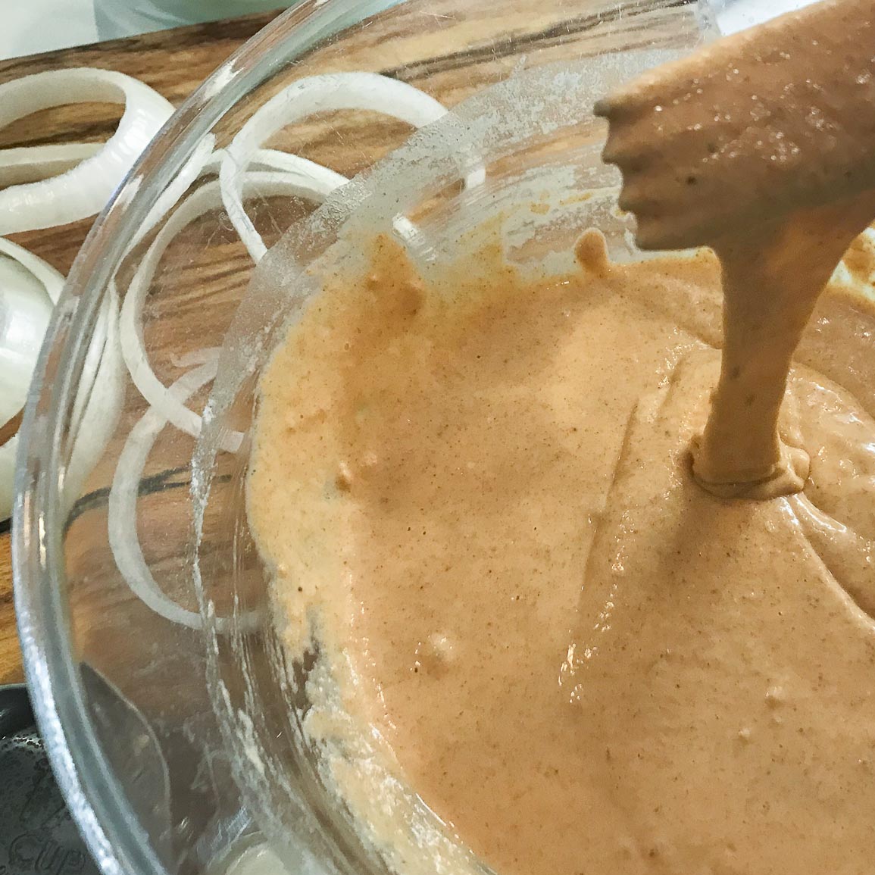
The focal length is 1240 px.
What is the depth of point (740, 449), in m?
0.343
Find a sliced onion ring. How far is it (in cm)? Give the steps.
Position in the image: (130, 502)
Edge pixels: (137, 594), (176, 381)
Apparent size = √((176 − 137)² + (594 − 381)²) = 217 px
Actual size ≈ 5.5 cm
Depth = focal length × actual size / apparent size = 1240 × 5.5 / 217 = 31.4 cm
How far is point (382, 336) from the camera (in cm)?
39.2
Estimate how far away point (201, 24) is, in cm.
41.7
